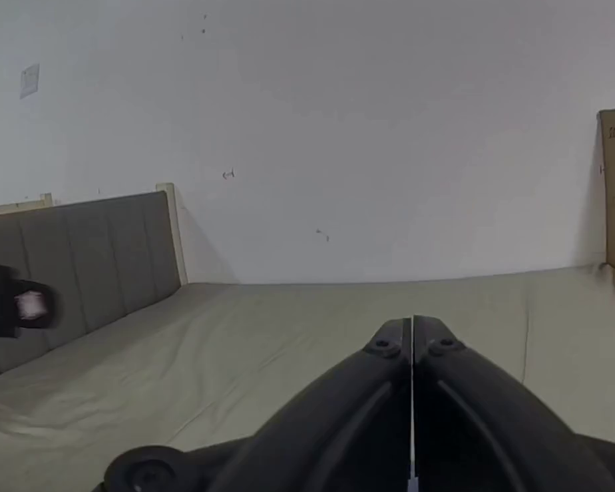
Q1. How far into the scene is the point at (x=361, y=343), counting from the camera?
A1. 0.815 metres.

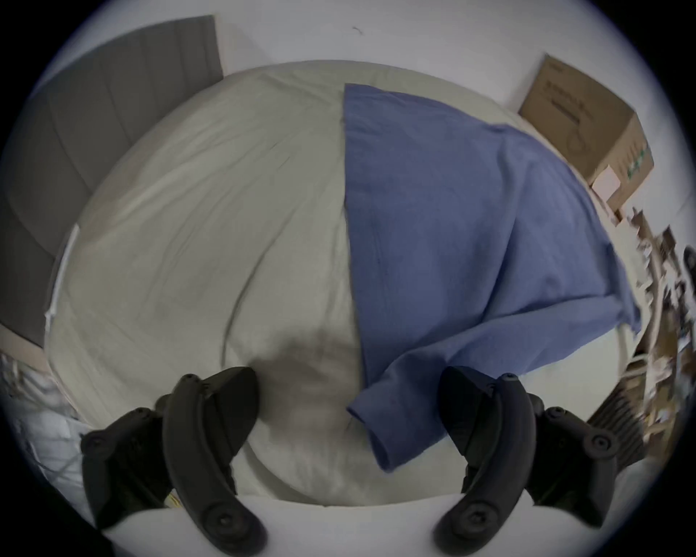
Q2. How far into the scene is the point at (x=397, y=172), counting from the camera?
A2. 0.162 metres.

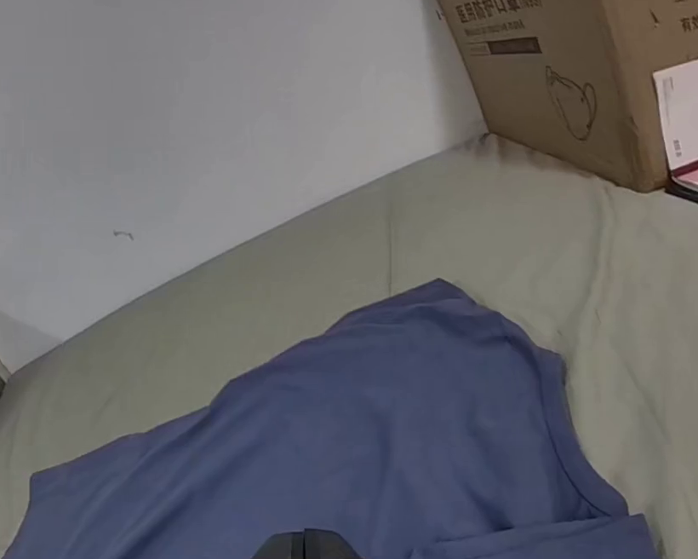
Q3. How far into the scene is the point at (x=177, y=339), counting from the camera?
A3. 0.802 metres.

